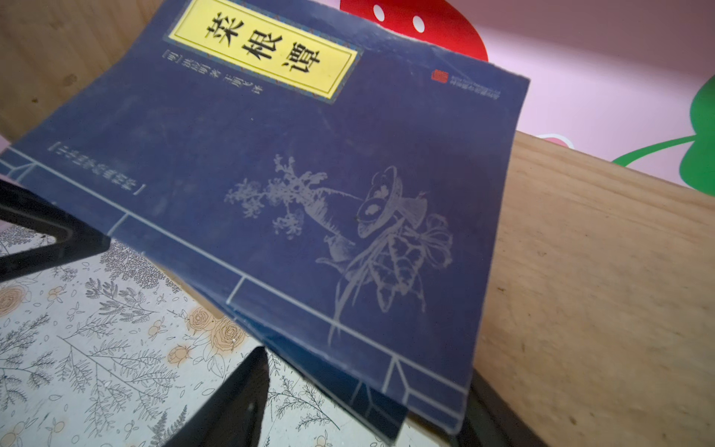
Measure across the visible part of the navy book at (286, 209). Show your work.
Physical size ~ 13.0 cm
Opposite edges: (219, 307), (404, 37)
Size in the image = sqrt((404 - 219)**2 + (307 - 37)**2) = 327 px
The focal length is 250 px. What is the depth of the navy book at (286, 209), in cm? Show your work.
Depth = focal length * physical size / size in the image = 250 * 13.0 / 327 = 9.9 cm
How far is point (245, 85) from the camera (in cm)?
11.0
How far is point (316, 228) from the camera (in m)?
0.085
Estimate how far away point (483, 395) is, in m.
0.069
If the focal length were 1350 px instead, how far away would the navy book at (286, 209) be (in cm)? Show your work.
Depth = focal length * physical size / size in the image = 1350 * 13.0 / 327 = 53.7 cm
